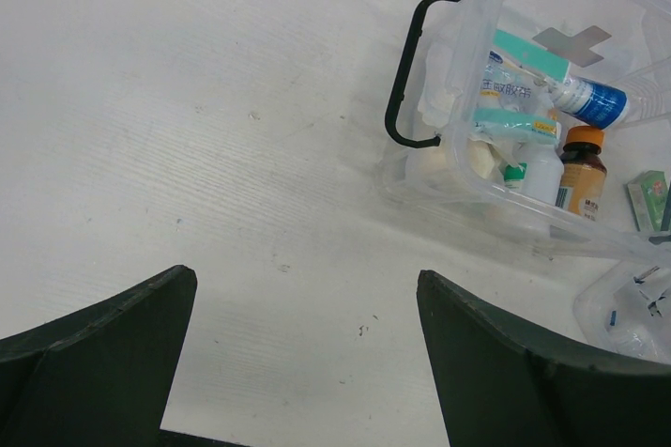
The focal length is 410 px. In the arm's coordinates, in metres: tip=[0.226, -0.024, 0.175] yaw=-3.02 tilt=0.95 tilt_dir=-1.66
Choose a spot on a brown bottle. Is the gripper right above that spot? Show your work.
Brown bottle: at (584, 177)
Going straight down, the gripper lands at: (252, 260)
Gap right in the picture ≈ 0.275 m
Gap up in the picture ≈ 0.070 m
Picture right, in the arm's axes = (cos(yaw), sin(yaw)) = (cos(-3.02), sin(-3.02)) = (-0.993, -0.121)
Picture up, in the arm's axes = (-sin(yaw), cos(yaw)) = (0.121, -0.993)
Move = gap right × picture right + gap up × picture up = 0.275 × (-0.993, -0.121) + 0.070 × (0.121, -0.993) = (-0.265, -0.103) m
Target = tip + move = (0.226, -0.024) + (-0.265, -0.103) = (-0.039, -0.127) m
Length of the move = √((-0.265)² + (-0.103)²) = 0.284 m
Lined up (within 0.02 m)? 0.284 ≥ 0.02, so no
